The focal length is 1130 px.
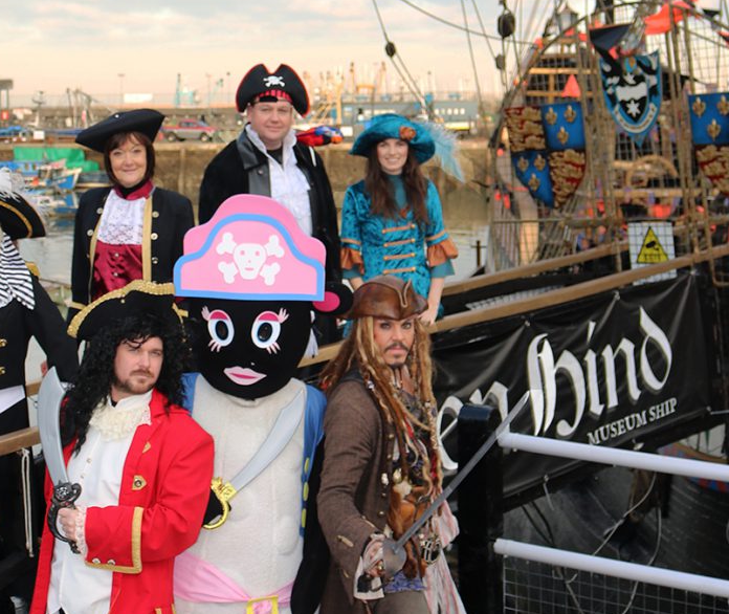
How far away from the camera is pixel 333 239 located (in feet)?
14.6

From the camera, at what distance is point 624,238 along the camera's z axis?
8530 millimetres

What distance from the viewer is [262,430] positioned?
9.71 feet

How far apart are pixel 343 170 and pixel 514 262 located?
55.8 metres

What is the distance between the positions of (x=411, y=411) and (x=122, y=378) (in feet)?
2.61

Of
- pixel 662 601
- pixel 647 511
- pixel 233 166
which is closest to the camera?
pixel 233 166

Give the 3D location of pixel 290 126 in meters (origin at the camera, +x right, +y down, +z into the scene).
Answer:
(-0.29, -0.71, 4.40)

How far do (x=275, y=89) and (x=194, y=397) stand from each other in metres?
1.57

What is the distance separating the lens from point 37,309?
12.5 ft

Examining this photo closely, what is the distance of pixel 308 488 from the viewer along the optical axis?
9.93 feet

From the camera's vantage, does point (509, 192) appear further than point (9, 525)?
Yes

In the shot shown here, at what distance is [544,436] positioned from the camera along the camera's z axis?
5245 millimetres

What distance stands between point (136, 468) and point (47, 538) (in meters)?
0.36

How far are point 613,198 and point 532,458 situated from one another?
379 centimetres

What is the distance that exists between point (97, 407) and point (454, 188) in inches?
2421

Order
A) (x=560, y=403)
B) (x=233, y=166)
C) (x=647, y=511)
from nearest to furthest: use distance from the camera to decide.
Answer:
(x=233, y=166), (x=560, y=403), (x=647, y=511)

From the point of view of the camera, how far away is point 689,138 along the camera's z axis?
775 centimetres

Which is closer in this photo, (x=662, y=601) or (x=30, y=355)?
(x=662, y=601)

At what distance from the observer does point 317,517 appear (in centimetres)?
291

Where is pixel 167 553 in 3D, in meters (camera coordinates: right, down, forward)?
(-0.48, 0.60, 2.78)

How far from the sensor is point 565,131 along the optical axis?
29.3ft

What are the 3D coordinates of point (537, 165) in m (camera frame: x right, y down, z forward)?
(1.41, -1.16, 9.17)

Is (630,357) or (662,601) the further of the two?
(662,601)
